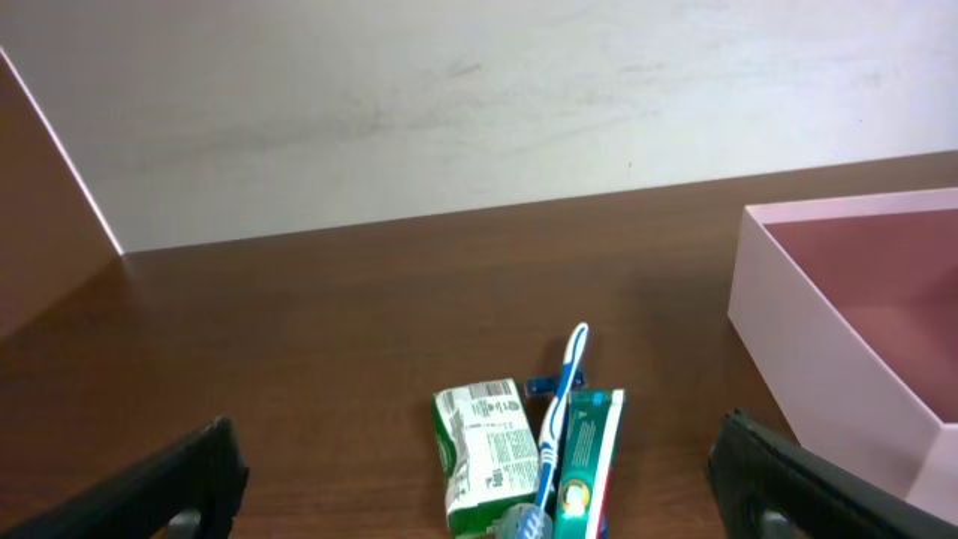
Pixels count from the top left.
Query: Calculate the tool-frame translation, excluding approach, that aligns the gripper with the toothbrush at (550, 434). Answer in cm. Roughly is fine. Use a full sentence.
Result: To center the toothbrush at (550, 434) on the tool axis, the gripper moves 4 cm to the right and 13 cm down.
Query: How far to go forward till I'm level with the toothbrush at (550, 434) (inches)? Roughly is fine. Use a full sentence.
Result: Moving straight along its axis, the tool tip reaches the level of the toothbrush at (550, 434) after 5 in.
